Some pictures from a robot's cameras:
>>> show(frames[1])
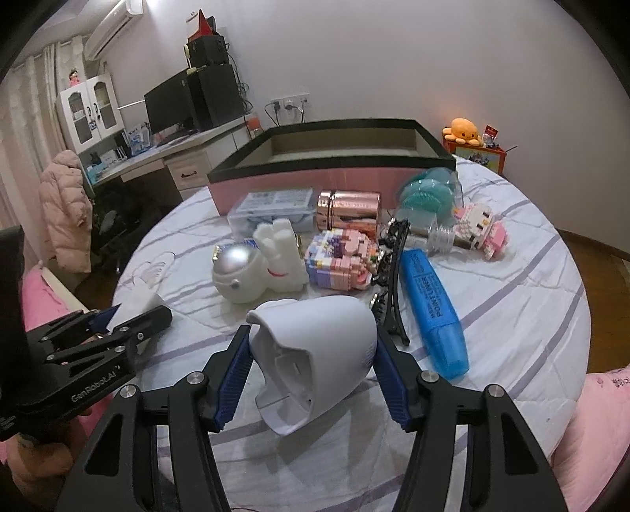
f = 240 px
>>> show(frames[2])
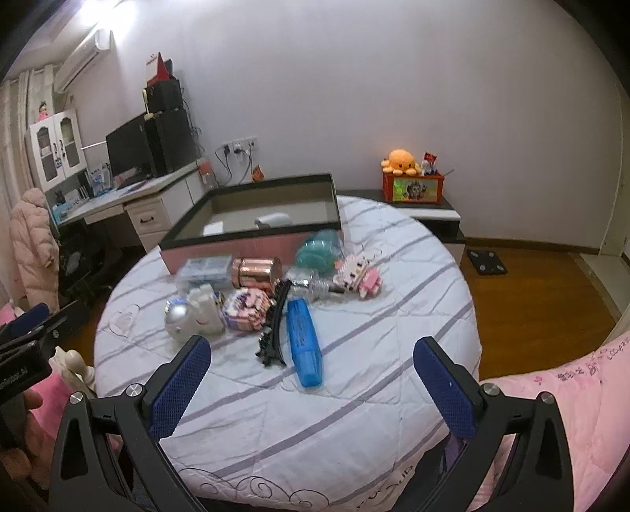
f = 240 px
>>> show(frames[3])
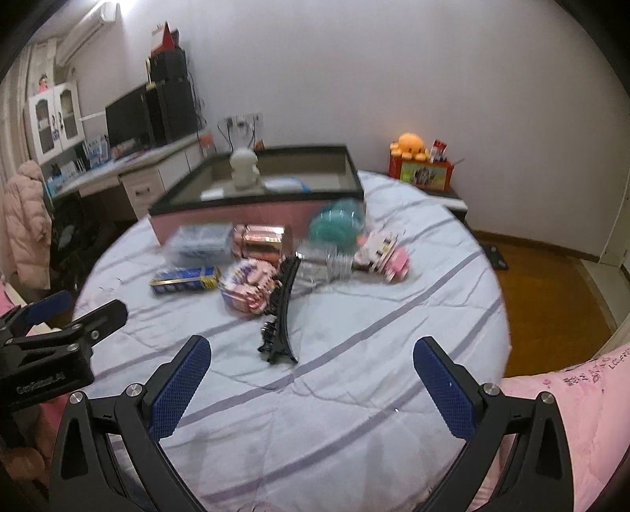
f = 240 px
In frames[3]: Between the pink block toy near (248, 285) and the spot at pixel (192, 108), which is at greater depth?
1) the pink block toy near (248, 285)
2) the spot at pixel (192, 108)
2)
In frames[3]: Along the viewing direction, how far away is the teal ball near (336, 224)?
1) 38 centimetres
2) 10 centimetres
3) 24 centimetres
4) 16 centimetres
3)
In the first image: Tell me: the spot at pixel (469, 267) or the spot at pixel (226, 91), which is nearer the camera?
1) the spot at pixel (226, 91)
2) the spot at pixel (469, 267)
2)
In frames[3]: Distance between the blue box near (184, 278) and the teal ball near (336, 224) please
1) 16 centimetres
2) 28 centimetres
1)
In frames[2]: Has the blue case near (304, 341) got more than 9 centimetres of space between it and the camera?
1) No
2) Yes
2)
